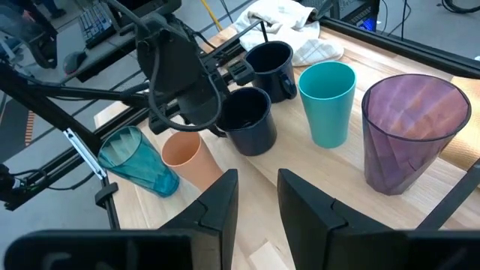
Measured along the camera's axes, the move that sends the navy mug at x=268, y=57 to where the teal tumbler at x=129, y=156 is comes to 0.261 m left, 0.201 m down and 0.067 m back.
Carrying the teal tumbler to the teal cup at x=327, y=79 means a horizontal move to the right in the frame.
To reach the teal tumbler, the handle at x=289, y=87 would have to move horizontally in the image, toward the left.
